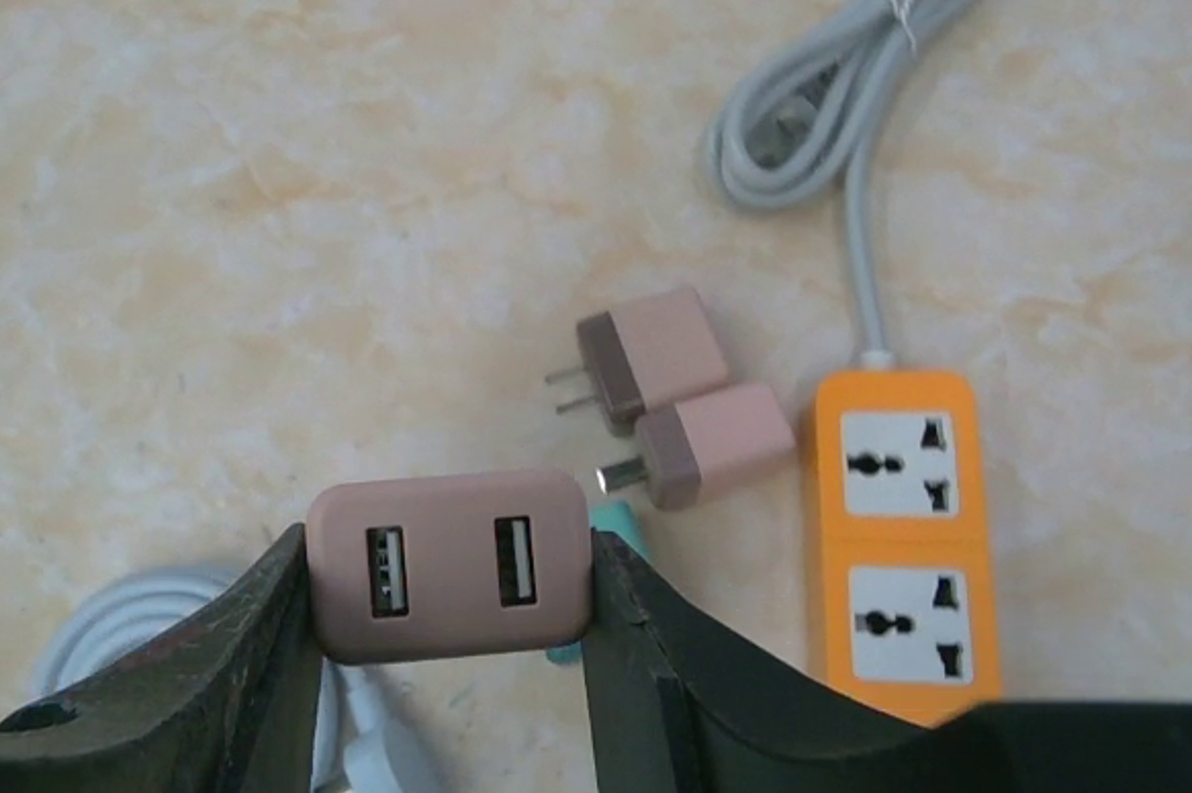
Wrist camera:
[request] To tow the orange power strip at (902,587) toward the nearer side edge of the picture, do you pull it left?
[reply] no
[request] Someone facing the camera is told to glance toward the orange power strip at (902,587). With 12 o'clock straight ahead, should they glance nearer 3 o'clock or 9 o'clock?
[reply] 9 o'clock
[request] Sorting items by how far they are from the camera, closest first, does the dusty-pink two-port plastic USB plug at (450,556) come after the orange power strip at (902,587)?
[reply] no
